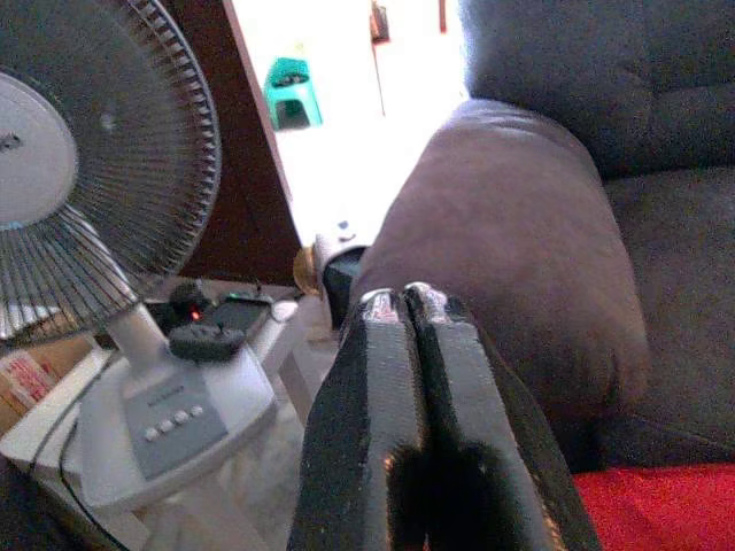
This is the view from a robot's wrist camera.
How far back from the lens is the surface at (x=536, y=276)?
Maybe 38.7 centimeters.

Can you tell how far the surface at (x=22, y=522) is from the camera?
About 62.0 centimeters.

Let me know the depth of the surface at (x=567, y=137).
It's about 69.7 centimeters away.

